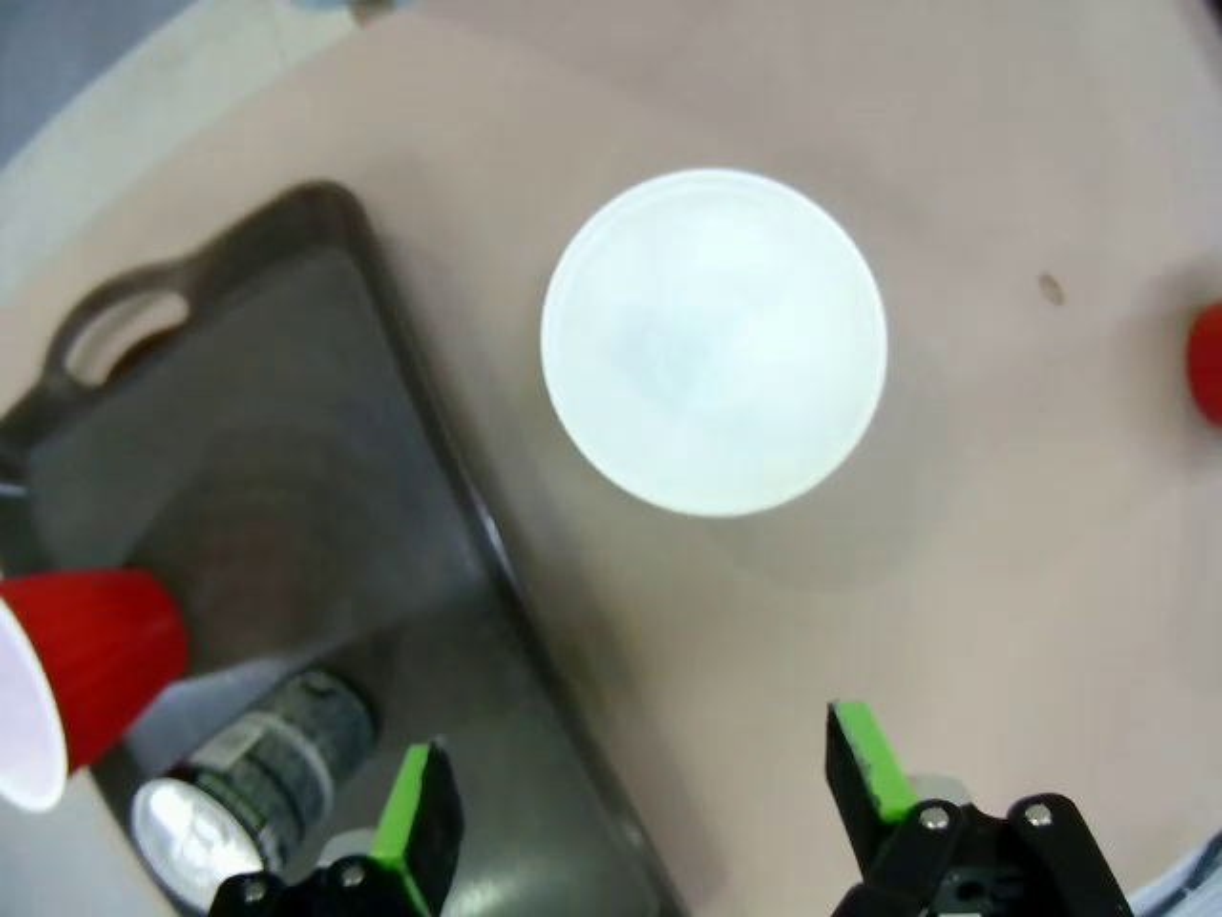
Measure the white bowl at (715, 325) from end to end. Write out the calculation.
Physical size: about 12.3 cm
Edge pixels: (713, 170), (713, 514)
Apparent size = 514 - 170 = 344 px
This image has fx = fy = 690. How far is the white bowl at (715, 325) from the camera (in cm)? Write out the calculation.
Depth = focal length * physical size / apparent size = 690 * 12.3 / 344 = 24.7 cm
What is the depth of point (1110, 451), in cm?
28.2
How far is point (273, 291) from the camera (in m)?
0.254
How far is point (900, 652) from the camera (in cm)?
28.8
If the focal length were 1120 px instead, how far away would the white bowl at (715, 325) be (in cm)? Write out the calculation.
Depth = focal length * physical size / apparent size = 1120 * 12.3 / 344 = 40.0 cm
